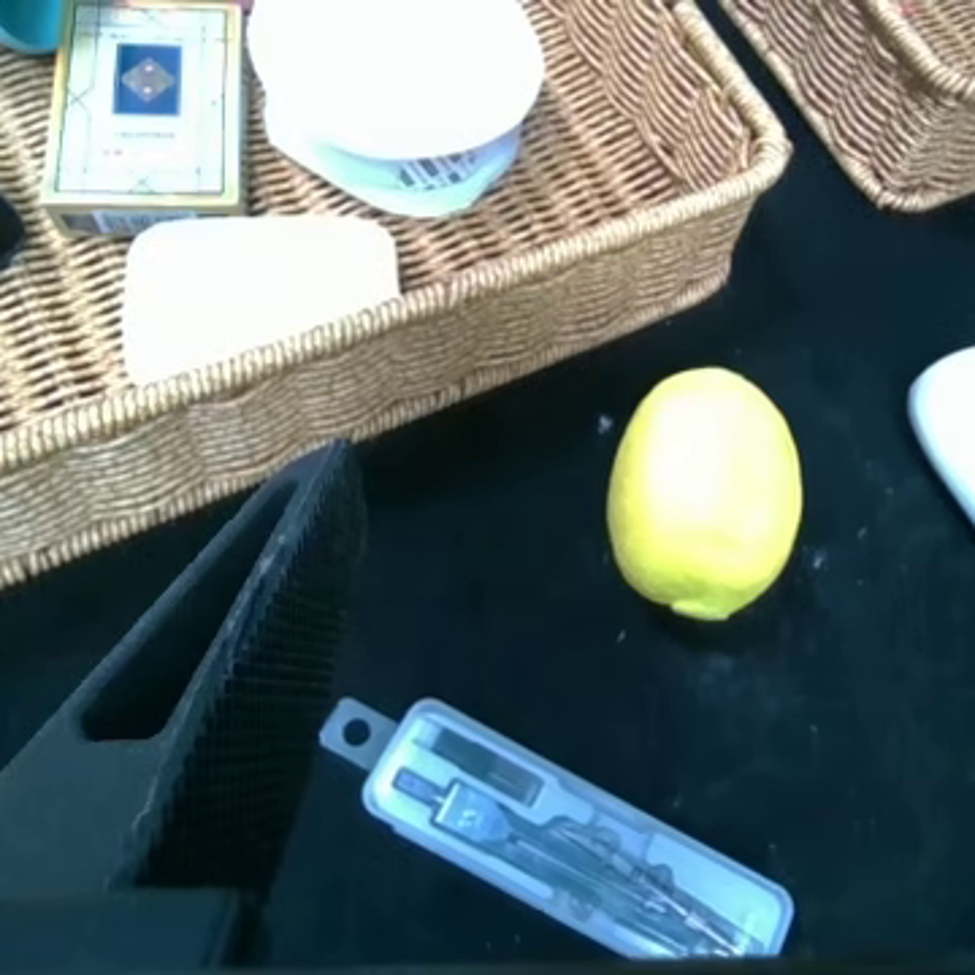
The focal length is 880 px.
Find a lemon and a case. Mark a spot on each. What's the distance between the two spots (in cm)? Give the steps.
Lemon: pixel (705, 494), depth: about 25.6 cm
Case: pixel (564, 835), depth: about 25.0 cm
Difference across the image: about 10.6 cm
Depth difference = 25.6 - 25.0 = 0.6 cm
Total distance = sqrt(difference across the image^2 + depth difference^2) = sqrt(10.6^2 + 0.6^2) = 10.6 cm
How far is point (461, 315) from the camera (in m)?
0.27
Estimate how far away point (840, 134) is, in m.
0.39
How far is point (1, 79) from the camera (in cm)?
32.4
